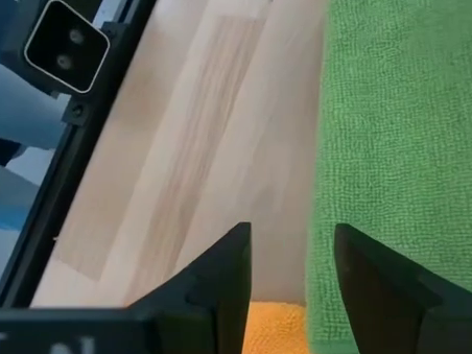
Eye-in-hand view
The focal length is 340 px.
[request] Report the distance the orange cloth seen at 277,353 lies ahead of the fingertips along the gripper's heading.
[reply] ~0.014 meters.
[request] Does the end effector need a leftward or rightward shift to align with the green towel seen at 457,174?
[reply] Right.
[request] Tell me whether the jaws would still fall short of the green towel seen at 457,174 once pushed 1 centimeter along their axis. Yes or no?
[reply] Yes.
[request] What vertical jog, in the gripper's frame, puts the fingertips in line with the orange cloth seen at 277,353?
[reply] 0.061 meters down.
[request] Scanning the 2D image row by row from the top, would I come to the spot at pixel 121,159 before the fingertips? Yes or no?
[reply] Yes.
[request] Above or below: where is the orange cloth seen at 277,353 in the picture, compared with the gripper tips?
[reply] Below.
